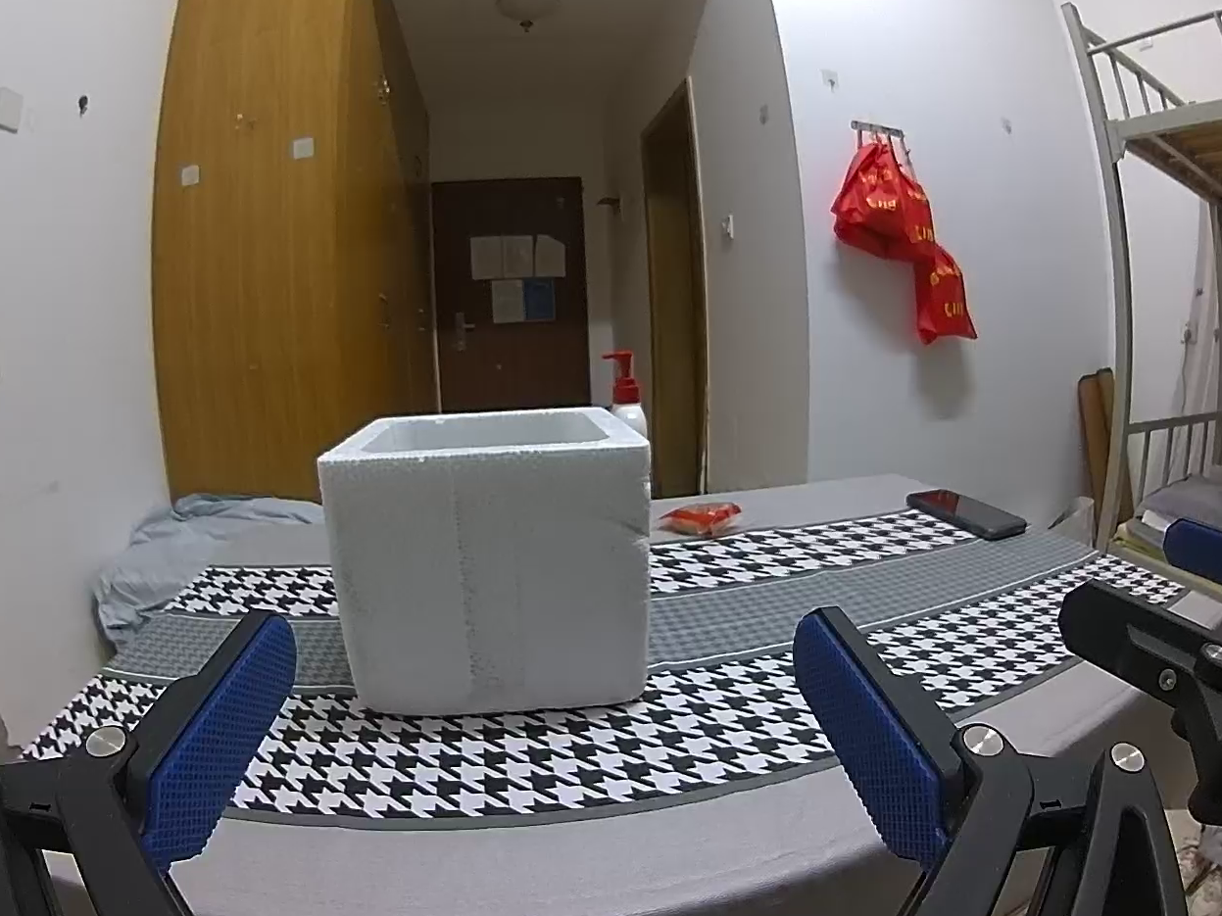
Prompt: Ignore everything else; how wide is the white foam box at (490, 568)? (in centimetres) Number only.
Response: 17.6

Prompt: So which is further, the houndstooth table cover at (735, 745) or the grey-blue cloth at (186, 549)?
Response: grey-blue cloth

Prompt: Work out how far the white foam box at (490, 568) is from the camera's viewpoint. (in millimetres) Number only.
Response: 320

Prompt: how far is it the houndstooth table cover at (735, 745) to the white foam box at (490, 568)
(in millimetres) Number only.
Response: 170

